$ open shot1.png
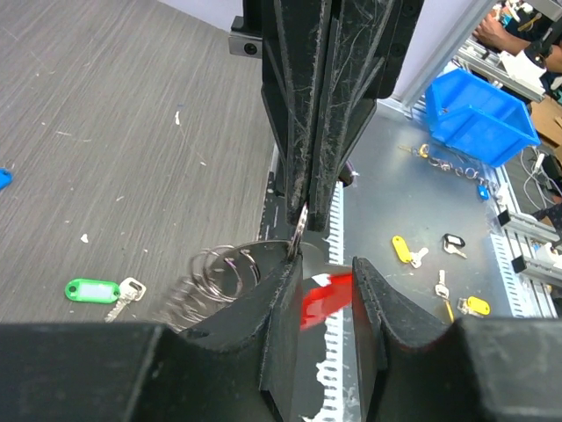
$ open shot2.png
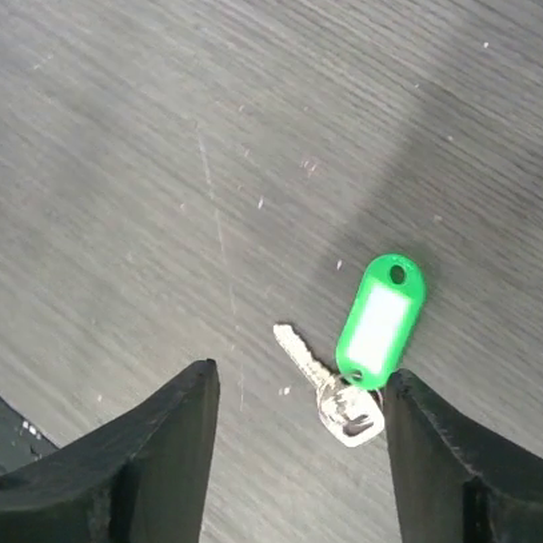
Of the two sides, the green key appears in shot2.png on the right.
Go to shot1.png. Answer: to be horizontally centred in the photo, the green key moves right.
